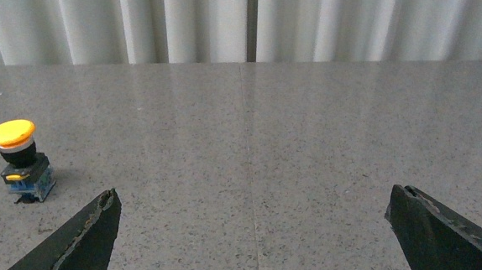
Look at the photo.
The small yellow button at pixel <9, 177>: still ahead of the fingertips after they advance 4 inches in the direction they face? Answer yes or no. -> Yes.
need to line the fingers up with the small yellow button at pixel <9, 177>, which way, left or right? -> Going by the photo, left.
